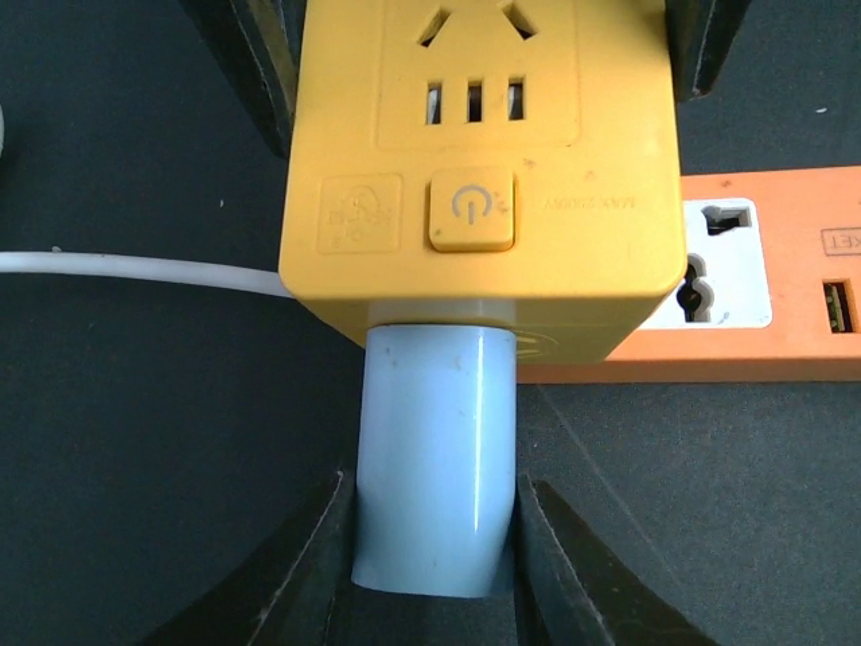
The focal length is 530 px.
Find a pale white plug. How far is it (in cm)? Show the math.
Location: (437, 459)
Endpoints: (430, 595), (443, 324)
Apparent span = √((443 − 430)² + (595 − 324)²) = 271 px
Physical span ≈ 4.0 cm
Distance = focal length × physical span / apparent span = 530 × 4.0 / 271 = 7.8 cm
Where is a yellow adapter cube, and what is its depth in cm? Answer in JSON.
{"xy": [471, 150], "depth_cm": 7.9}
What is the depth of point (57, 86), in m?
0.218
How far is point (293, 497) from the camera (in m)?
0.160
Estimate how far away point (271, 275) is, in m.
0.169
